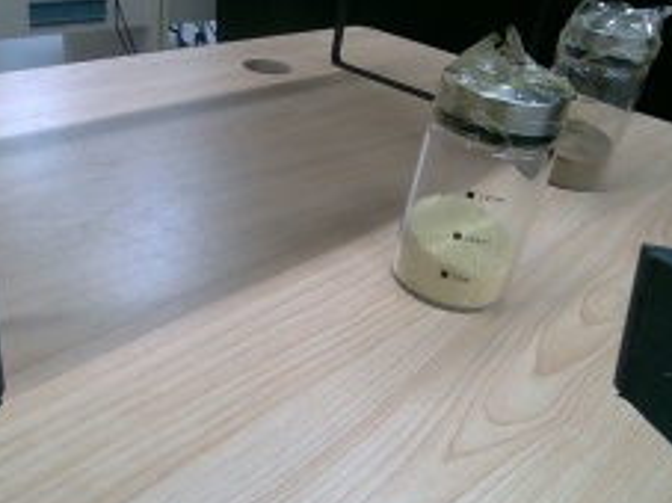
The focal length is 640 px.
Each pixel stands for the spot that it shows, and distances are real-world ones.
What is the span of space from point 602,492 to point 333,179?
27.3cm

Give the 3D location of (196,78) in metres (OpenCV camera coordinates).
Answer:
(-0.140, -0.175, 0.629)

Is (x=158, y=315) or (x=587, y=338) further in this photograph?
(x=587, y=338)

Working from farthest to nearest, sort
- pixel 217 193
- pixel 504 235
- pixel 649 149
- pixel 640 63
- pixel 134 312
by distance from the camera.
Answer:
1. pixel 649 149
2. pixel 640 63
3. pixel 217 193
4. pixel 504 235
5. pixel 134 312

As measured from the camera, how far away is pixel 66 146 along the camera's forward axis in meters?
0.444

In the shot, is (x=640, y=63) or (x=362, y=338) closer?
(x=362, y=338)

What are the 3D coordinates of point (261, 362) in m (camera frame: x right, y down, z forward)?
(-0.033, 0.048, 0.280)

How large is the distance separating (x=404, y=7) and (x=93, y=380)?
1.335 metres

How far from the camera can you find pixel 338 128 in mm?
568

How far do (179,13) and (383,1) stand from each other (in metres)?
0.701

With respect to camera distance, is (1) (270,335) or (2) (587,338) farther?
(2) (587,338)

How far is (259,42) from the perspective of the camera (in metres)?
0.797

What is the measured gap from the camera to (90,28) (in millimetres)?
1663

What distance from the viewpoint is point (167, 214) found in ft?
1.258

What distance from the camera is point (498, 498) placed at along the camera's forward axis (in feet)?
0.798

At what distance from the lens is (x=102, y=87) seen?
564 millimetres

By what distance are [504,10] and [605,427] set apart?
1.167 m

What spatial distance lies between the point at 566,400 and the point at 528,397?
0.017 m

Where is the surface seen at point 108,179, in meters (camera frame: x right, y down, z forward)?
(-0.152, -0.048, 0.409)

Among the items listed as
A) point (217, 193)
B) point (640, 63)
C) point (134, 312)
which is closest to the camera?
point (134, 312)

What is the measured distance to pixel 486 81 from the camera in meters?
0.315

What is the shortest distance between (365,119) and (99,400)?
1.376 feet

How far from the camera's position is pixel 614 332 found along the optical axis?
13.94 inches
